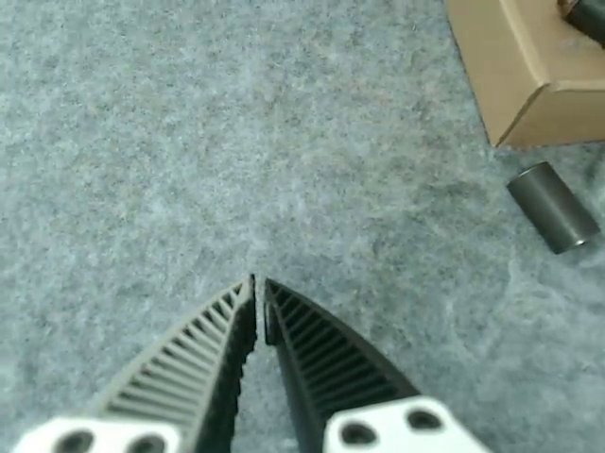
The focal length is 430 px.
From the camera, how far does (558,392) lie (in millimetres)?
141

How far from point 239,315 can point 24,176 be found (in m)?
0.130

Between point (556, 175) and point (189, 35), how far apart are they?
167mm

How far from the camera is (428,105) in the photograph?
0.599 ft

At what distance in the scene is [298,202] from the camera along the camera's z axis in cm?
16.9

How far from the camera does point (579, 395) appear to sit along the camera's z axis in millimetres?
140

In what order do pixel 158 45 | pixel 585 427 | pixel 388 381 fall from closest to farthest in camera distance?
pixel 388 381, pixel 585 427, pixel 158 45

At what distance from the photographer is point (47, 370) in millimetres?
154

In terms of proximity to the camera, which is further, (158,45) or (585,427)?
(158,45)

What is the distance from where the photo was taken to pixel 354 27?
197mm

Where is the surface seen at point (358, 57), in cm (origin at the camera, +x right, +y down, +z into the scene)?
(2.6, -7.8, 19.2)

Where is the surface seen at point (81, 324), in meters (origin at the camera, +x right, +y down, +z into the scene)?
(-0.082, 0.035, 0.159)

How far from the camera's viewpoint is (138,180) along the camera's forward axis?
0.578ft

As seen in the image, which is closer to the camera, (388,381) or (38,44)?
(388,381)

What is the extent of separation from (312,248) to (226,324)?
0.062 m

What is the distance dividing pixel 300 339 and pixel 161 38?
161 mm

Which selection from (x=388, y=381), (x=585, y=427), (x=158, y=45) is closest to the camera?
(x=388, y=381)

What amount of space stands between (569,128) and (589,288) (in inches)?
2.45

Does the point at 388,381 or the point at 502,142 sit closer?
the point at 388,381

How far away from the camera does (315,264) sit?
16.0cm

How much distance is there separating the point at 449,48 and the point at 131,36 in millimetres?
146

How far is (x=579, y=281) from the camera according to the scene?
153 mm

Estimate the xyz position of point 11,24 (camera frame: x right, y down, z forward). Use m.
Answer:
(-0.142, -0.101, 0.207)
